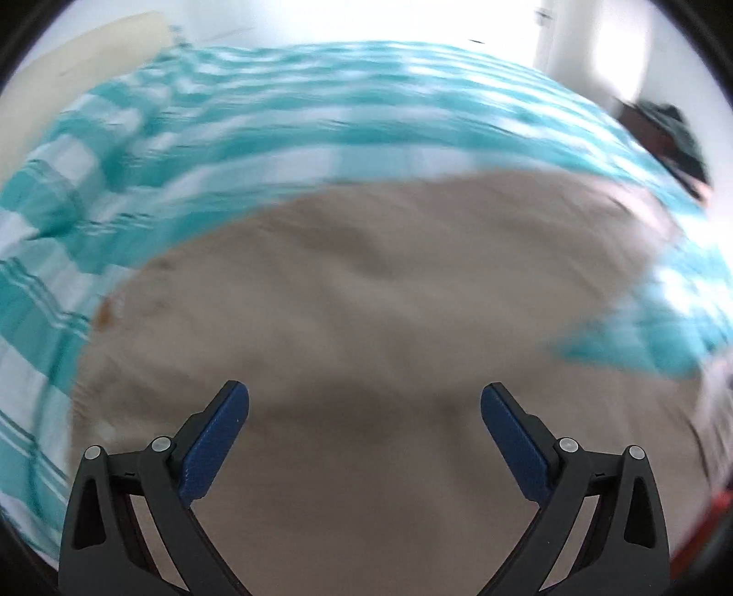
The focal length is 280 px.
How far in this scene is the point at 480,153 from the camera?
31.2cm

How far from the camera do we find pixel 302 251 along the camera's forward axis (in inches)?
8.76

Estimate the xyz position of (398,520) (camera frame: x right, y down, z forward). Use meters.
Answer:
(0.020, 0.120, 0.121)

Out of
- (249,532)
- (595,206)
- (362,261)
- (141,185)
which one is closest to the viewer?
(249,532)

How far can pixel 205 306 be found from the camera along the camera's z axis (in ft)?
0.626

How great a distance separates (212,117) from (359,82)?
0.324 meters

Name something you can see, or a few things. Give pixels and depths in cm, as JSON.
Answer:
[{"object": "teal-and-white checked bedspread", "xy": [275, 138], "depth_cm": 33.8}, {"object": "pants", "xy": [367, 321], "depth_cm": 17.7}]

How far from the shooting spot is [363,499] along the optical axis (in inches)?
5.06

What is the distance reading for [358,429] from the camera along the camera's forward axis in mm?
150

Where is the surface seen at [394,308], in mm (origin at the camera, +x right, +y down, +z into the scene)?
(20, 4, 182)

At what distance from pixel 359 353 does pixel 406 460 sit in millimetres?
69

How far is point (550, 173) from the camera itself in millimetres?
300

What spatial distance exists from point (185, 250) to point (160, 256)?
34 mm

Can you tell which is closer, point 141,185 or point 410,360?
point 410,360

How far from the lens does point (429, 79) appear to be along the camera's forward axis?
1.641 ft

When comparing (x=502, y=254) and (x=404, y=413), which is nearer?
(x=404, y=413)

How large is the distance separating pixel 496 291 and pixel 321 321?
12.6cm

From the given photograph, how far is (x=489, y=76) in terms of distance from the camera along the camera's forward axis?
57.1 cm
